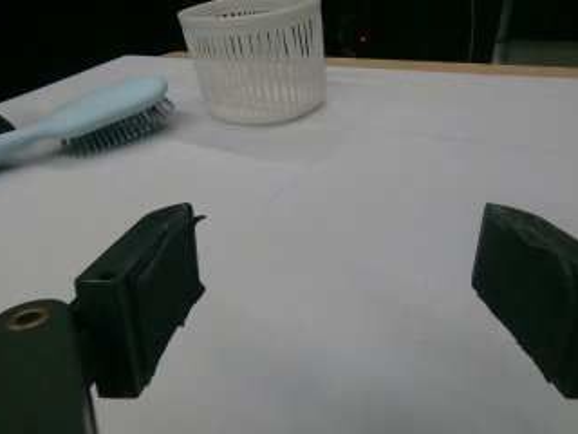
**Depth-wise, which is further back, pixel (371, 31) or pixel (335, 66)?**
Pixel (371, 31).

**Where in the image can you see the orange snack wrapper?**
There isn't an orange snack wrapper in this view.

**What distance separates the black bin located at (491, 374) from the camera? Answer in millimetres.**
I don't see the black bin anywhere in the frame.

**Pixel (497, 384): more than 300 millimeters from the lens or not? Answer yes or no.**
No.

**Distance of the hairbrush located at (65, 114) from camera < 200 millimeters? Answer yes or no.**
No.

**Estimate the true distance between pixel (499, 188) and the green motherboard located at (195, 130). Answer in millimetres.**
The camera can't see the green motherboard from here.

